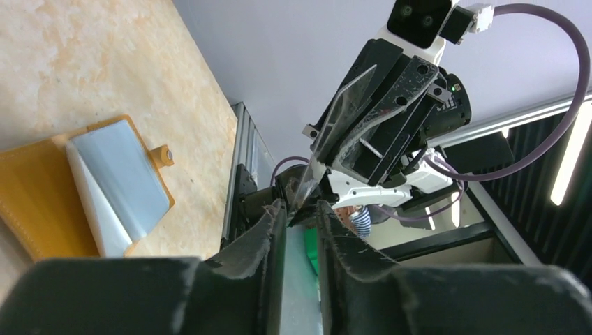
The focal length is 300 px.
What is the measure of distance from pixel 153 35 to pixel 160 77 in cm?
6.7

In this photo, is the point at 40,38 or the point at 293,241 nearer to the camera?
the point at 40,38

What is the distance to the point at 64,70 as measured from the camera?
24.2cm

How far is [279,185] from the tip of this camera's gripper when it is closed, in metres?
0.334

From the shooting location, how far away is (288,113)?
2.503 ft

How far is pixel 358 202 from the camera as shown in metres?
0.510

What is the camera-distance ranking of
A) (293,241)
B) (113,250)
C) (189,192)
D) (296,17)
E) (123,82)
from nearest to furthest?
(113,250) < (123,82) < (189,192) < (296,17) < (293,241)

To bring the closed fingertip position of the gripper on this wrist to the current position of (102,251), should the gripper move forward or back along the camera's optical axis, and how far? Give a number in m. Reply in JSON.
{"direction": "forward", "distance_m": 0.049}

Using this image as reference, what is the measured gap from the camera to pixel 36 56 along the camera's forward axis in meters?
0.222

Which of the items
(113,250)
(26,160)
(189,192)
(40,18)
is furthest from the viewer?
(189,192)

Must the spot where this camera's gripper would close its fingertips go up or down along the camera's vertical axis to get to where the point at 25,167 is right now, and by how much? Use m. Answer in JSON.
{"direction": "up", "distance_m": 0.019}

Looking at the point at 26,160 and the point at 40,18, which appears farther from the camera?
the point at 40,18

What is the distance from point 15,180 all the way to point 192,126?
10.89 inches

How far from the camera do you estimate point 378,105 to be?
20.6 centimetres

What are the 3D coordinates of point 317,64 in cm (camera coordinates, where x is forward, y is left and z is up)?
(68.2, -3.8, 23.3)

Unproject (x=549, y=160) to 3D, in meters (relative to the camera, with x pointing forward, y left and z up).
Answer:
(2.802, -2.332, 0.063)

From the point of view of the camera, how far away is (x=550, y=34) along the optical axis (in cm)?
68.1

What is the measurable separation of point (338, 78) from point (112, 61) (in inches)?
19.82

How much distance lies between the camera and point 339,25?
629mm

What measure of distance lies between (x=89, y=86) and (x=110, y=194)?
10.5 cm

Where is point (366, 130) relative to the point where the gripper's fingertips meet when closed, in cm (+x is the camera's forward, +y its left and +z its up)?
(4.5, -4.2, 4.3)

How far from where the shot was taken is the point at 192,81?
48.5 cm

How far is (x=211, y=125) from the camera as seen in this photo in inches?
19.87

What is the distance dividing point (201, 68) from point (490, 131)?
781 mm

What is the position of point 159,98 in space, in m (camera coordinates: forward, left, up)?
(0.371, 0.175, 0.085)

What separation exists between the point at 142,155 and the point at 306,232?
0.693 meters

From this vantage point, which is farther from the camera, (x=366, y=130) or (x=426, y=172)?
(x=426, y=172)
